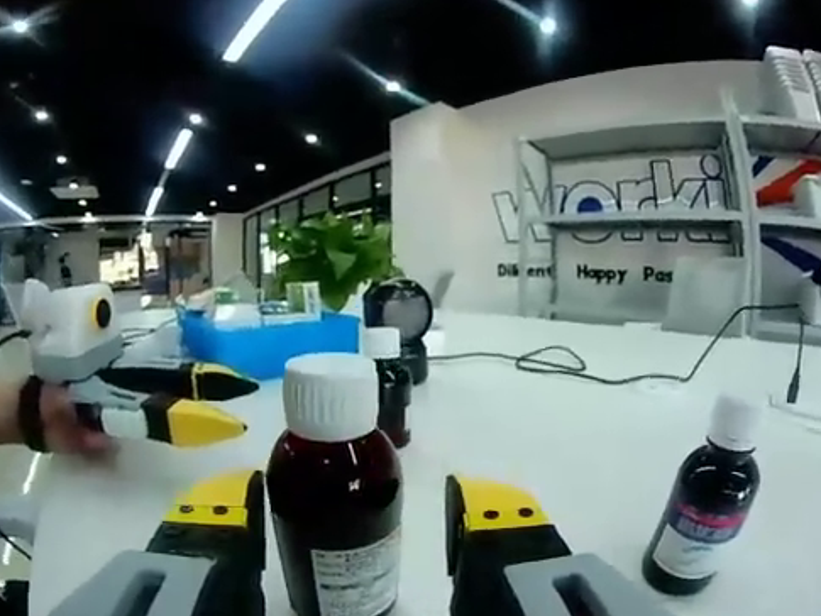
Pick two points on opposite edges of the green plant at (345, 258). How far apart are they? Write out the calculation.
Physical size ≈ 28.9 cm
Opposite edges: (276, 275), (390, 248)
Size in pixels = √((390 - 276)² + (275 - 248)²) = 117 px
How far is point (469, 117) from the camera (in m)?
2.983
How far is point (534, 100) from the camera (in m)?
2.464
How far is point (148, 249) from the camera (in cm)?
540.4
